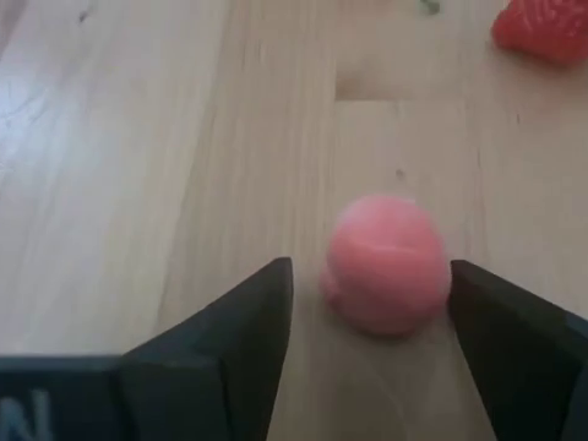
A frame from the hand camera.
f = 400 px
Input: What vertical correction in the tool frame aligns the tool tip with the strawberry? Measure in centimeters.
Output: Up: 6.8 centimeters.
Input: What's the approach-axis offset to the strawberry from the fingertips? Measure in centimeters.
Output: 3.8 centimeters.
Input: Does the strawberry lie left or right of the jaws?
Output: Right.
